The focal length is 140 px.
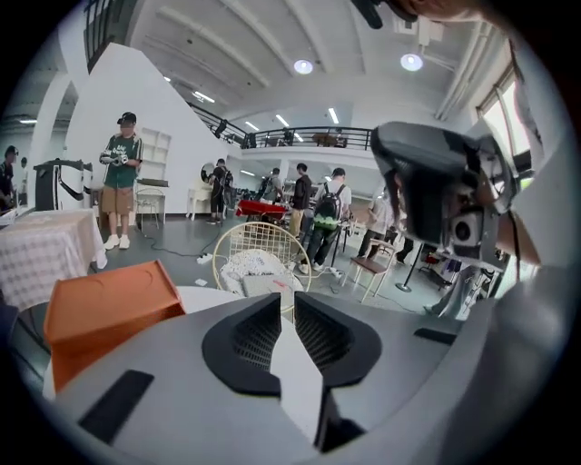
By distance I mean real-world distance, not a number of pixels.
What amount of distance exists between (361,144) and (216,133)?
200.94 inches

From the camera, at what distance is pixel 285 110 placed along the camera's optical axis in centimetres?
497.4

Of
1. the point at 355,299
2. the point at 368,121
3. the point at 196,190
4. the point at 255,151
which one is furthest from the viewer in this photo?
the point at 255,151

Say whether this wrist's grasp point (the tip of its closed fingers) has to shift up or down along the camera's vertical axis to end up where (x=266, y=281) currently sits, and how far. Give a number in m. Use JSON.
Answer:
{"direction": "down", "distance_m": 0.216}

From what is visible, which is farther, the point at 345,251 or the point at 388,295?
the point at 345,251

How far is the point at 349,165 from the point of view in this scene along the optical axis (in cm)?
357.1

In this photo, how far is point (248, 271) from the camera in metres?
0.746

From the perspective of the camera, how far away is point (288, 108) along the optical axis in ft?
15.350

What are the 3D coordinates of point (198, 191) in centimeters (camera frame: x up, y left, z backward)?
(83.9, 209.9, -279.9)

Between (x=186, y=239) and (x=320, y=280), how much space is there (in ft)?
6.890

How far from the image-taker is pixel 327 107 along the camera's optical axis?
4236 millimetres

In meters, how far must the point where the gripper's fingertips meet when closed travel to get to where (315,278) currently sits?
1.710

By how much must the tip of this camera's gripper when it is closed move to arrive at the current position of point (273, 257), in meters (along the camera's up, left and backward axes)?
(-0.139, 0.103, -0.742)

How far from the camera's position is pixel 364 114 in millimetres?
3304

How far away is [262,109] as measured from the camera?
479.7 centimetres

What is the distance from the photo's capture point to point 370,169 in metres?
3.385

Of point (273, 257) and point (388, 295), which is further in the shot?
point (388, 295)

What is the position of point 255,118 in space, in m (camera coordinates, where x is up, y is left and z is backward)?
(5.618, 1.706, -5.877)

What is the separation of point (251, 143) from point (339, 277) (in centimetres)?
608.7

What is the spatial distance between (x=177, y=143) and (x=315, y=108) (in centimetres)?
512.9

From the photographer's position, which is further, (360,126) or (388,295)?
(360,126)

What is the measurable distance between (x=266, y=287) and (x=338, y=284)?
1320mm

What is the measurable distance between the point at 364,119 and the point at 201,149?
15.885ft

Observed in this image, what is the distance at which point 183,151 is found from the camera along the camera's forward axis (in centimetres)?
240.1

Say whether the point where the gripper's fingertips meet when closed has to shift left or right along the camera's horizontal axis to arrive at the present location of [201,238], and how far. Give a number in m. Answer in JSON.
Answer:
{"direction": "left", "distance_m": 1.465}

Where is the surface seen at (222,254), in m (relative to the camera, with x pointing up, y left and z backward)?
(-0.381, 0.908, -1.765)

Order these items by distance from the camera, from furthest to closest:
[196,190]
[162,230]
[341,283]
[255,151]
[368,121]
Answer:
[255,151], [368,121], [196,190], [162,230], [341,283]
